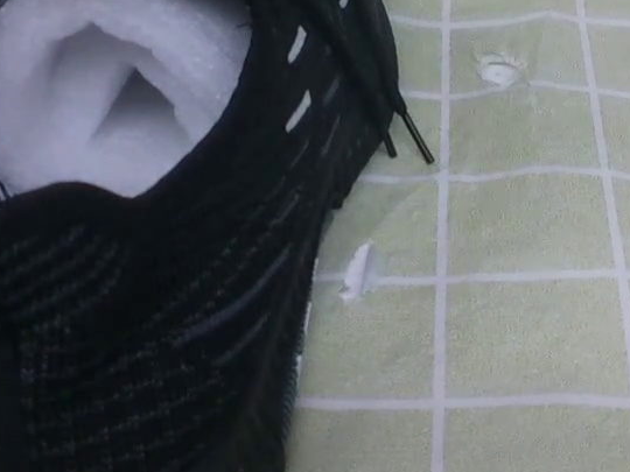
1. Relative to the camera, is the point at column 447, row 90 nearer than the point at column 259, row 437?
A: Yes B: No
B
2. the point at column 286, row 126 or the point at column 118, row 347 nearer to camera
A: the point at column 118, row 347 B: the point at column 286, row 126
A
3. Find out if the point at column 149, row 227 is farther than 0.09 meters from the camera
A: Yes B: No
A
4. I'm checking: the point at column 399, row 356 further than 0.44 meters from the camera?
A: No B: Yes
A
5. So how far is the point at column 399, row 356 from the point at column 259, row 437?
A: 0.027 meters B: 0.052 meters
B
6. How far into the scene is the point at column 97, row 457, counting from the camera?
A: 0.207 meters B: 0.573 meters C: 0.345 meters
A
